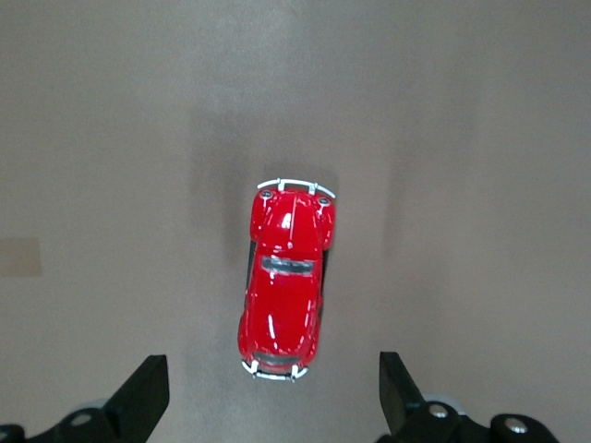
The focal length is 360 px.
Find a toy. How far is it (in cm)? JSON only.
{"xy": [292, 217], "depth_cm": 18.4}
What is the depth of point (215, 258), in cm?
21.1
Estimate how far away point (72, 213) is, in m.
0.206
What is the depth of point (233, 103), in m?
0.199
